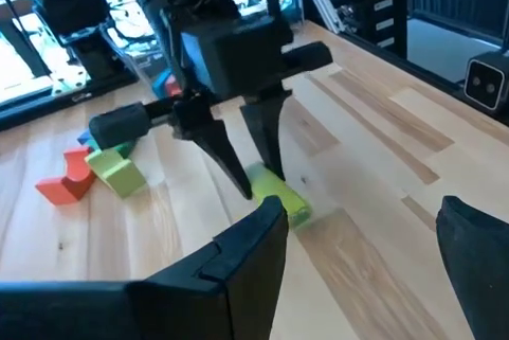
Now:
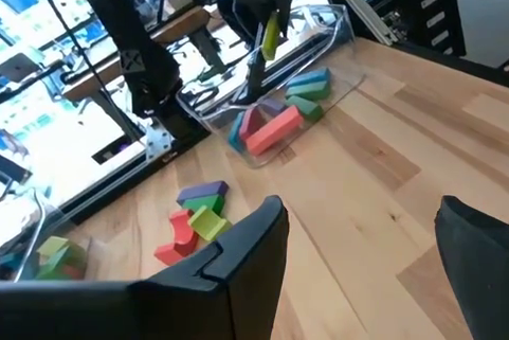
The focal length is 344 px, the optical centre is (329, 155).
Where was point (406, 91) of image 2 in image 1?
[342, 75]
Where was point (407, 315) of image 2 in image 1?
[298, 267]
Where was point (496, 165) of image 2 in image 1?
[408, 148]
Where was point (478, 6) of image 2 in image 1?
[427, 34]
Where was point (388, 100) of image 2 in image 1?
[324, 79]
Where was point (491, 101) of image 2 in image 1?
[416, 95]
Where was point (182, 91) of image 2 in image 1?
[111, 31]
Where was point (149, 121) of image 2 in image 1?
[64, 55]
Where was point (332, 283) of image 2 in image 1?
hidden
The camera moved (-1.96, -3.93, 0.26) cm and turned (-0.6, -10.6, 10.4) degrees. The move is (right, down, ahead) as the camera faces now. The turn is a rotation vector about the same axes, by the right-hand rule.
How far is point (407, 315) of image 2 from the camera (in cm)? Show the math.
Match in image 1: (298, 267)
Lens distortion: small
With the camera's turn undone = (298, 267) rotated by (0.6, 10.6, -10.4) degrees = (382, 262)
Shift in y = 262 - 315 = -53 px
Pixels from centre = 262 - 155 = 107 px
Depth = (focal length * move down - pixels from centre * move ahead) / shift = (344 * (-3.93) - 107 * 0.26) / (-53) = (-1351.92 - 27.82) / (-53) = -1379.74 / (-53) = 26.0 cm
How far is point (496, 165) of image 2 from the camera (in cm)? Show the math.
Match in image 1: (408, 148)
Lens distortion: small
With the camera's turn undone = (408, 148) rotated by (0.6, 10.6, -10.4) degrees = (475, 123)
Shift in y = 123 - 165 = -42 px
Pixels from centre = 123 - 155 = -32 px
Depth = (focal length * move down - pixels from centre * move ahead) / shift = (344 * (-3.93) - (-32) * 0.26) / (-42) = (-1351.92 - (-8.32)) / (-42) = -1343.6 / (-42) = 32.0 cm
